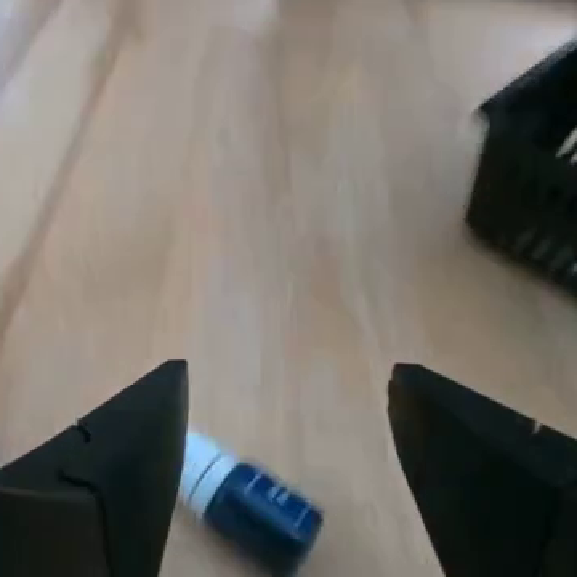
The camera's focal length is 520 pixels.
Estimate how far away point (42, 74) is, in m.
0.267
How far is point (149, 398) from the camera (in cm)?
8.5
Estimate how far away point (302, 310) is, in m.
0.180
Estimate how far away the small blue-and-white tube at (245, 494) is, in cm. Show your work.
Physical size ≈ 1.7 cm
Opposite edges: (221, 532), (262, 471)
Apparent size = sqrt((262 - 221)^2 + (532 - 471)^2) = 73 px
Distance from the camera = focal length * physical size / apparent size = 520 * 1.7 / 73 = 12.1 cm
